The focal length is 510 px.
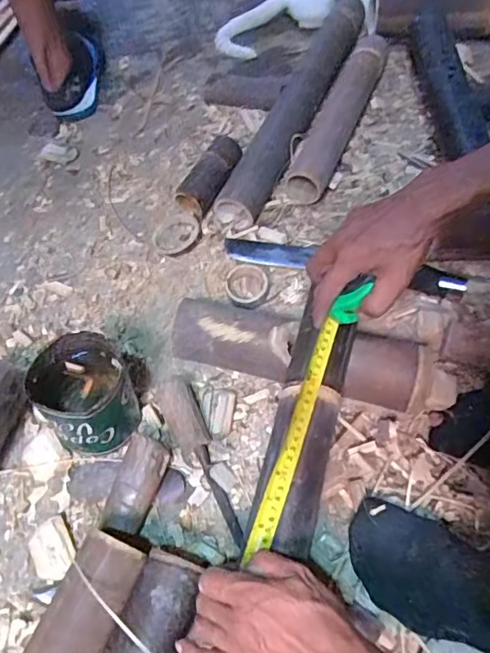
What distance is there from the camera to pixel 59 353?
0.563 metres

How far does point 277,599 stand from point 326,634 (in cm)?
4.4

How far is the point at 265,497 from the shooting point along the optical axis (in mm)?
489

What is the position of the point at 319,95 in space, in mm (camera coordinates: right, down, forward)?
(124, -386, 868)

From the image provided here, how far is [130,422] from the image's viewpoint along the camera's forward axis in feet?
1.959

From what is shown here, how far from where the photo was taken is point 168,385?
588 millimetres

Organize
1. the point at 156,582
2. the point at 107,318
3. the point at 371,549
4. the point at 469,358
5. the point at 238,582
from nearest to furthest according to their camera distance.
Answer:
the point at 238,582 → the point at 156,582 → the point at 371,549 → the point at 469,358 → the point at 107,318

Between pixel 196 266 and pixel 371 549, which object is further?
pixel 196 266

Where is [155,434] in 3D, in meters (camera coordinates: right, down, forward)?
(-0.105, 0.127, 0.594)

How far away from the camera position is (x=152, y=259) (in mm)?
734

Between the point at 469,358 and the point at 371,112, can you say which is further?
the point at 371,112

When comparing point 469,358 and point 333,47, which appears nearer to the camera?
point 469,358

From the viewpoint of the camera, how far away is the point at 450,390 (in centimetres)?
62.3

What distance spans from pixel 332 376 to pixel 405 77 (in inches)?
24.96

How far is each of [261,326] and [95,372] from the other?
20.2cm

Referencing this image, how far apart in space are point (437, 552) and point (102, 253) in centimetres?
57.3

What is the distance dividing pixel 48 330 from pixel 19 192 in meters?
0.276

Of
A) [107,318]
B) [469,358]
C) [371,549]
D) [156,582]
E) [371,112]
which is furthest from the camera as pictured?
[371,112]

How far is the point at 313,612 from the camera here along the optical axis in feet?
1.299

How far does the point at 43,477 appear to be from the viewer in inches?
22.90

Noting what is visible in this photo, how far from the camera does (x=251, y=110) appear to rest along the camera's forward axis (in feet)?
2.878

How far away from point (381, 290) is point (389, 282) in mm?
10

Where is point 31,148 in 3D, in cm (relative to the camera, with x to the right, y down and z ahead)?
(-35.9, -29.9, 85.7)
